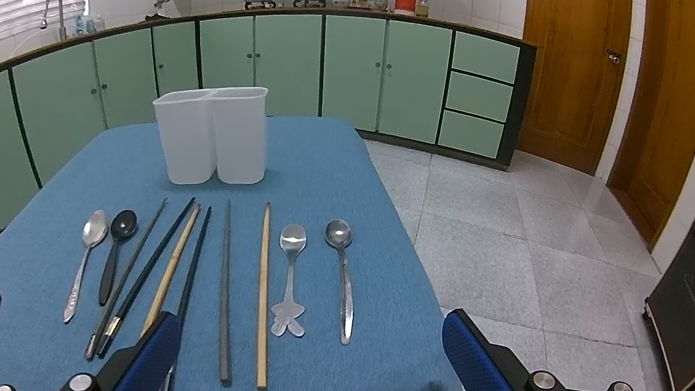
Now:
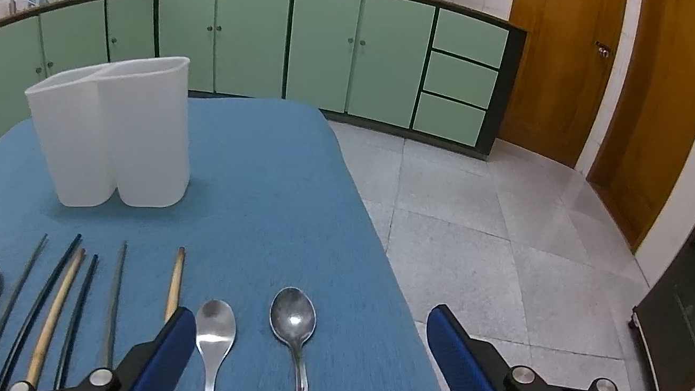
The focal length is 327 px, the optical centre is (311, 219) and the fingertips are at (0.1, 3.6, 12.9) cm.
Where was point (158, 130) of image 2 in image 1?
[251, 133]
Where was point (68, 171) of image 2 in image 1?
[181, 159]
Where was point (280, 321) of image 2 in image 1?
[332, 234]
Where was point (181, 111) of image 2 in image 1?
[263, 123]
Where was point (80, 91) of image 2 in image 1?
[197, 106]
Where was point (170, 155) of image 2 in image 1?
[257, 149]
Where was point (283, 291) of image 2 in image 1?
[333, 221]
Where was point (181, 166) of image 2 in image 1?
[262, 159]
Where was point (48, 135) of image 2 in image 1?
[168, 134]
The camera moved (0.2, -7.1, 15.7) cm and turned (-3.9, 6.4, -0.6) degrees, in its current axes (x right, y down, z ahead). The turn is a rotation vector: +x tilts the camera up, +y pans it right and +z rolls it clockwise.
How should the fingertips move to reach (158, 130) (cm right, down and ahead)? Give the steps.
In image 1: (251, 133)
Lens distortion: too large to triangulate
Depth by eye ≈ 22.9 cm
Right of the camera ≈ -11.9 cm
Down from the camera ≈ -7.0 cm
From the fingertips = (right, down, depth) - fingertips = (-11.9, -7.0, 22.9) - (0.1, 3.6, 12.9) = (-12.0, -10.6, 10.0) cm
Would the fingertips close on that exact spot? no
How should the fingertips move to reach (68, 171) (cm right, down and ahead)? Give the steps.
In image 1: (181, 159)
Lens distortion: too large to triangulate
Depth by eye ≈ 23.3 cm
Right of the camera ≈ -22.0 cm
Down from the camera ≈ -4.4 cm
From the fingertips = (right, down, depth) - fingertips = (-22.0, -4.4, 23.3) - (0.1, 3.6, 12.9) = (-22.1, -8.0, 10.4) cm
Would the fingertips close on that exact spot? no
